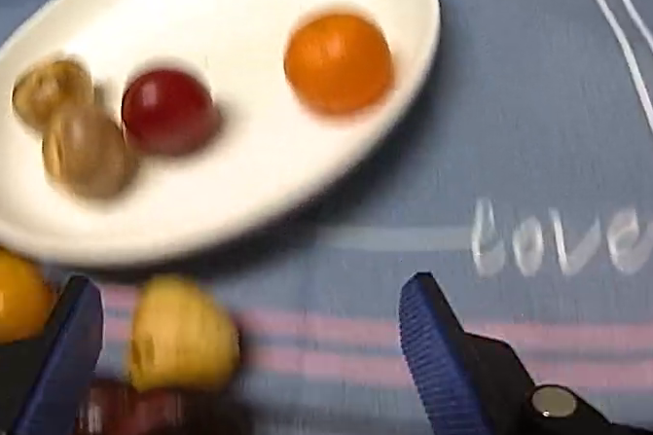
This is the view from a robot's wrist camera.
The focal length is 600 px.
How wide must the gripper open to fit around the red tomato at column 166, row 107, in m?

The breadth of the red tomato at column 166, row 107 is about 0.04 m.

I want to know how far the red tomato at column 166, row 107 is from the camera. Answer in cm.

The red tomato at column 166, row 107 sits 25 cm from the camera.

